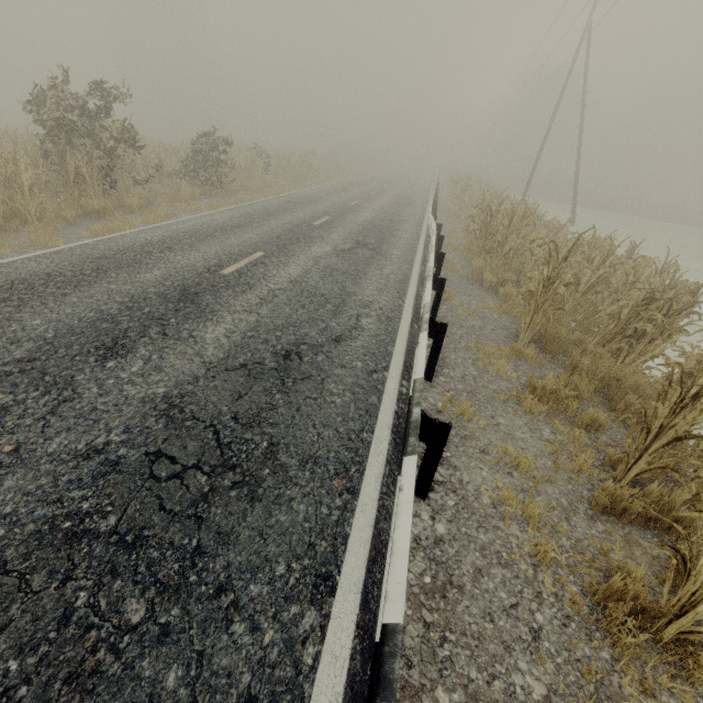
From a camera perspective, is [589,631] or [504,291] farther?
[504,291]

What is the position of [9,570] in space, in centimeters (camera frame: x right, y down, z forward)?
(-209, 134, 214)

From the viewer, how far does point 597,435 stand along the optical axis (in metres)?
4.45

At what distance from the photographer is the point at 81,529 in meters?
2.41

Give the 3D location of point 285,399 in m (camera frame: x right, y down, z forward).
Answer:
(-0.74, 0.53, 3.92)

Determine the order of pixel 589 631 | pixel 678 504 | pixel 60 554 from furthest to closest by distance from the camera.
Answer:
pixel 678 504 > pixel 589 631 > pixel 60 554

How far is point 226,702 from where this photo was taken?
183 cm

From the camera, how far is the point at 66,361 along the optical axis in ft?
12.8

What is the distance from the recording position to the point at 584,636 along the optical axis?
2.47m

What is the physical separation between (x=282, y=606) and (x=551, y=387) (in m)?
4.30

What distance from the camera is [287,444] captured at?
11.1 ft

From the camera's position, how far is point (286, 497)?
9.49 feet

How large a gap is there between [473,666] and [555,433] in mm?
2935

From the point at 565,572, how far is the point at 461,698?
1342 mm

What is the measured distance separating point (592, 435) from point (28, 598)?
544cm

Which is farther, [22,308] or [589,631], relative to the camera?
[22,308]

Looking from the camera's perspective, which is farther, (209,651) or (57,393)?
(57,393)

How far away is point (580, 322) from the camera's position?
742 cm

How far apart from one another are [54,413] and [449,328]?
5813mm

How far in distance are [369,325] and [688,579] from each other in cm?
449

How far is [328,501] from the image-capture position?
2.94m

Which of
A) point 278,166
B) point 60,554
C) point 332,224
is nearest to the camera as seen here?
point 60,554

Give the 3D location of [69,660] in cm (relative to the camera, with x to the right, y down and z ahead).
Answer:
(-149, 163, 185)
